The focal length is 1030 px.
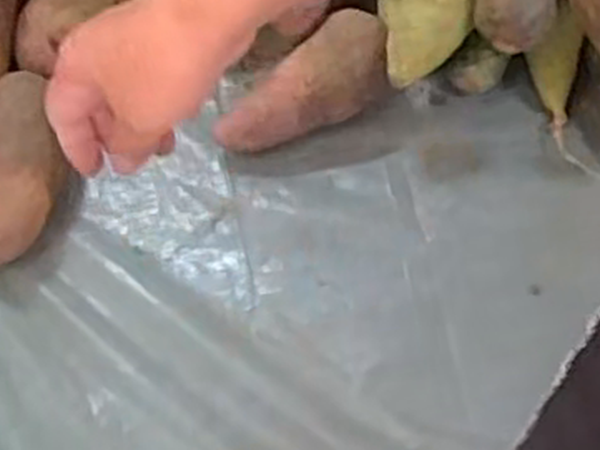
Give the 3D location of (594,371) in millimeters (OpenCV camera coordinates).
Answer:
(101, 50, 353)

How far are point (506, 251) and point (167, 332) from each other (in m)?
0.24

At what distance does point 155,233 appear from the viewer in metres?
0.75

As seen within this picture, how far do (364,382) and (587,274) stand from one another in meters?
0.17

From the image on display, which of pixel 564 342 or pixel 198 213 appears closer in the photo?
pixel 564 342

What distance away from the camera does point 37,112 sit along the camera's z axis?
2.456ft

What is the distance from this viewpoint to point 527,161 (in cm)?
76.5

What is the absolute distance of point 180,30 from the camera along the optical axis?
43.4cm

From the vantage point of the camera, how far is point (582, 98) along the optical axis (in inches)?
30.58

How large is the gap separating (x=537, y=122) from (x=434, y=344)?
0.20m

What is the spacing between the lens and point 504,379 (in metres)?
0.68

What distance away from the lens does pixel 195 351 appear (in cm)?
69.9

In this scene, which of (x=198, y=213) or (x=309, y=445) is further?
(x=198, y=213)

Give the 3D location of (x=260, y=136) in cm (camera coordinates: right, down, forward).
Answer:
(-2.9, -6.4, 75.2)

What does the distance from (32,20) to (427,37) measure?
0.30 metres

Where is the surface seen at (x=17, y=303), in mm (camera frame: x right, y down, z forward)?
(-195, 54, 719)

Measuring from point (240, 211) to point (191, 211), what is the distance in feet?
0.12

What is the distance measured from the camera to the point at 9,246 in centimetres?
70.0

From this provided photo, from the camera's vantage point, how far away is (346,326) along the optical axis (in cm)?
70.5

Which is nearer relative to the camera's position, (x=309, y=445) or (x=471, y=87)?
(x=309, y=445)

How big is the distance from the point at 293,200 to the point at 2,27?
0.826ft
